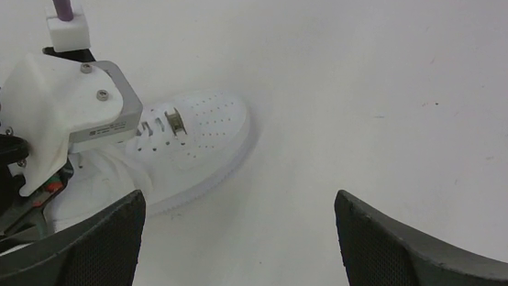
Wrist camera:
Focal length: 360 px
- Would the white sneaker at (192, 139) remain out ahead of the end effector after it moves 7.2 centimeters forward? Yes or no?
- Yes.
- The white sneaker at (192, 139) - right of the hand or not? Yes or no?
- No.
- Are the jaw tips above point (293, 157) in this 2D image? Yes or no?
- No.
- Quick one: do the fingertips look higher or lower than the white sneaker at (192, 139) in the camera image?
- Lower.
